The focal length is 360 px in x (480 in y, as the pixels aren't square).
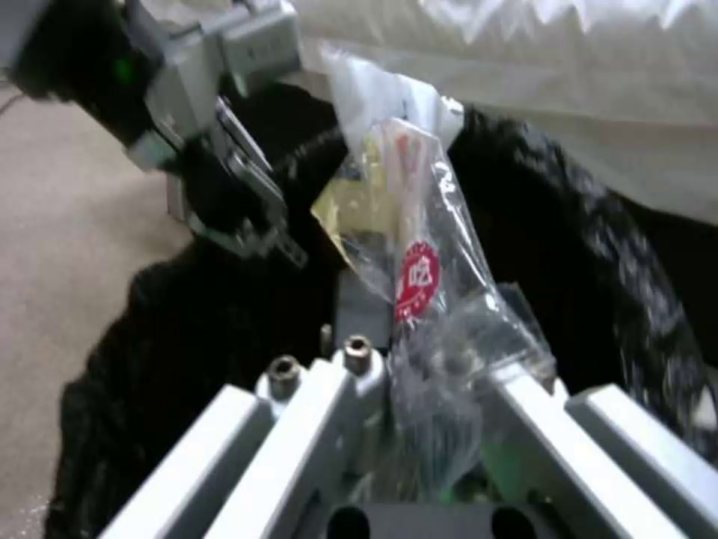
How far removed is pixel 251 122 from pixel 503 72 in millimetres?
430

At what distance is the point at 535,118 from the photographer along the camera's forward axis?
445 millimetres

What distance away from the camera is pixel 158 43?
171 mm

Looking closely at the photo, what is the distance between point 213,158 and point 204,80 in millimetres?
29

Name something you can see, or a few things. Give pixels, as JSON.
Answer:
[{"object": "clear plastic wrapper", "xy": [411, 246]}]

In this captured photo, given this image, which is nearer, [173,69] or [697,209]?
[173,69]

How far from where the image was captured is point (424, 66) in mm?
479

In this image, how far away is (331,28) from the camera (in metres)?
0.505

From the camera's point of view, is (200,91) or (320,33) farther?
(320,33)

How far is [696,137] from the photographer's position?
38.4cm

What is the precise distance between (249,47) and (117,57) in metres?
0.059

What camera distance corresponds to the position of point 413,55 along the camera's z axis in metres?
0.480

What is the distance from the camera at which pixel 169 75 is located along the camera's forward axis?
6.58 inches

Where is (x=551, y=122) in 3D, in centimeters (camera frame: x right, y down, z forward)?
(23.2, -13.5, 43.8)

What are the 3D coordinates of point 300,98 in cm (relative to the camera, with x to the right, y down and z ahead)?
(-9.9, -21.4, 60.4)

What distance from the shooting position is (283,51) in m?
0.192

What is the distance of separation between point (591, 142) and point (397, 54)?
0.256 m

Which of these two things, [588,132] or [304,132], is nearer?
[588,132]
